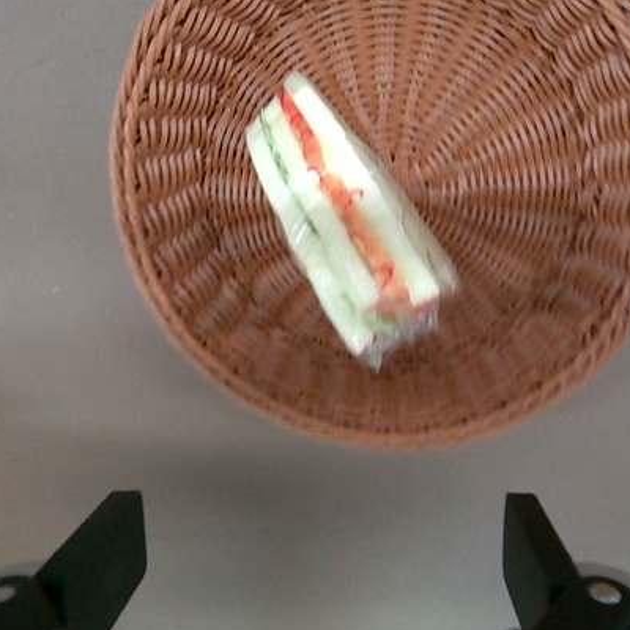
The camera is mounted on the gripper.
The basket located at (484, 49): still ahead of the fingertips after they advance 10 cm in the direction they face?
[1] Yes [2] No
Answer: 1
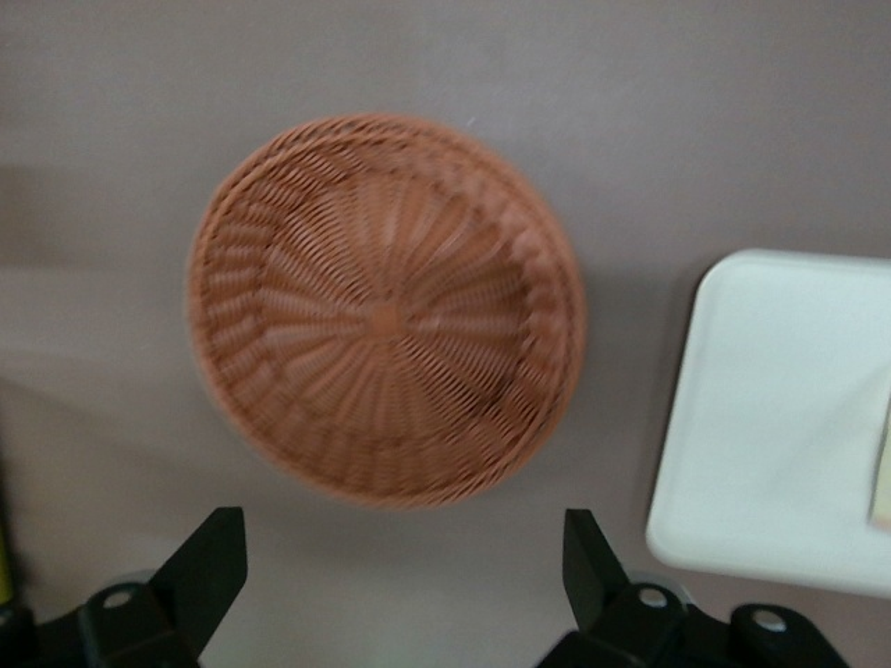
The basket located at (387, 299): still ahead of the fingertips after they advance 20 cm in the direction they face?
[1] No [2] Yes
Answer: 2
